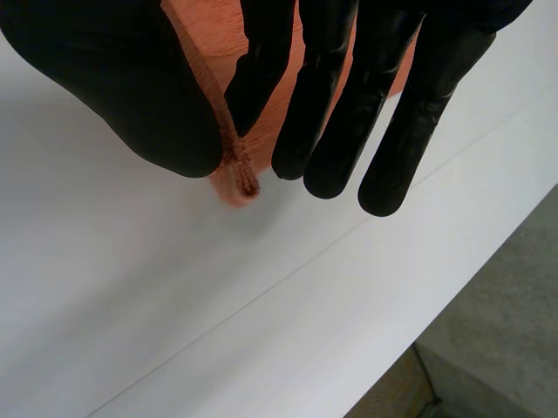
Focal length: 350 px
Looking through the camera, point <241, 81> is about 0.148 metres away.
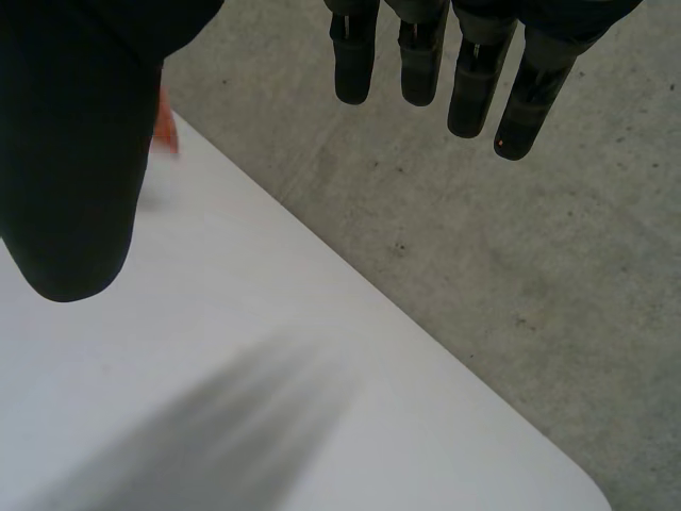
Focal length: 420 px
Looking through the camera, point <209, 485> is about 0.244 metres away.
